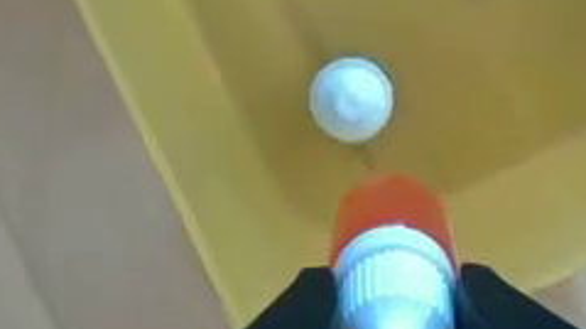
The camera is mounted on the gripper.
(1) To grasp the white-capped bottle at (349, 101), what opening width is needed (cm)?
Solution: Looks like 2.0 cm.
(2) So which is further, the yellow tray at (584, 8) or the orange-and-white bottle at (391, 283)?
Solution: The yellow tray.
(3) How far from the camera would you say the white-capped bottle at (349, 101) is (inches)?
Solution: Estimated at 7.5 in.
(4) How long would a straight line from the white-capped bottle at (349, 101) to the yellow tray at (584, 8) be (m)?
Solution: About 0.066 m apart.
